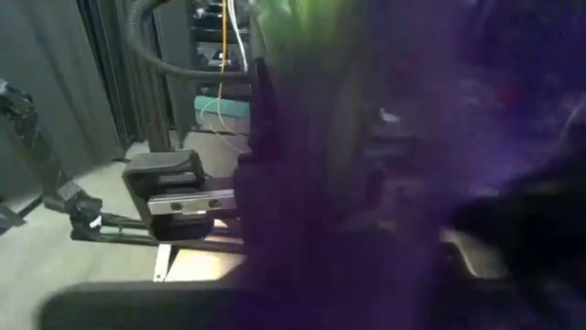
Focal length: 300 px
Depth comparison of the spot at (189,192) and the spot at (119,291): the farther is the spot at (189,192).
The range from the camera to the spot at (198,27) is 3.14 meters.
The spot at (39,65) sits 1.88 meters from the camera.
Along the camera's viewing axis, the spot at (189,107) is 3.06 meters out.
